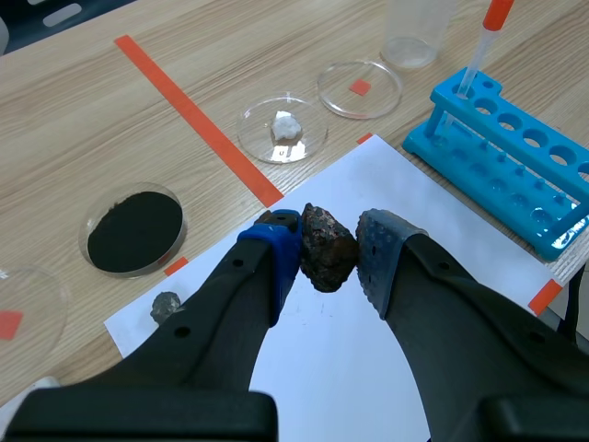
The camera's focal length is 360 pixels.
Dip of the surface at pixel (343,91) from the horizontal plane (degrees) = 0 degrees
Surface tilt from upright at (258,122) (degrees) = 89 degrees
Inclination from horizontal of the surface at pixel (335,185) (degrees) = 0 degrees
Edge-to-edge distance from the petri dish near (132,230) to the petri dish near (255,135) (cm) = 8 cm
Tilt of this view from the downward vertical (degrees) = 30 degrees
